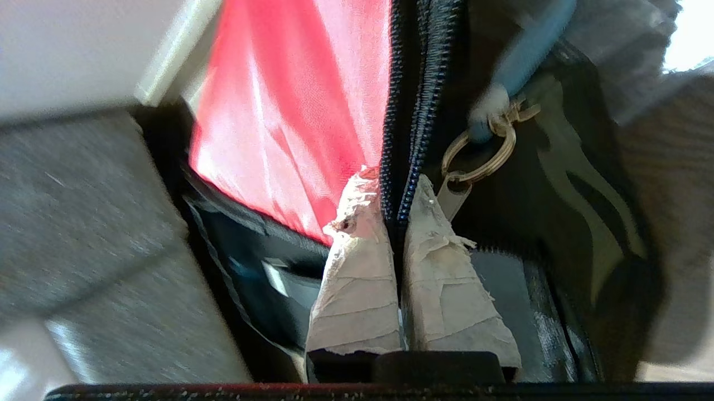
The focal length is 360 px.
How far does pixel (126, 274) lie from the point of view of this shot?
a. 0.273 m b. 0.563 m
b
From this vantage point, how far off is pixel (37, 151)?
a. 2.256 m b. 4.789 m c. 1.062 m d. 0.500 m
d
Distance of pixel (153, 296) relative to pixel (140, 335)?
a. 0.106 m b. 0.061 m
b
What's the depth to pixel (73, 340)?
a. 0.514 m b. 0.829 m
a
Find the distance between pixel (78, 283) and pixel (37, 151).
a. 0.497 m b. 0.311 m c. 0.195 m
c
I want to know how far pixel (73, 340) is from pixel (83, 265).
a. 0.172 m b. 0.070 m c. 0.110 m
c
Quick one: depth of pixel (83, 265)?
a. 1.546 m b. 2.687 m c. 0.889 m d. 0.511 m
d
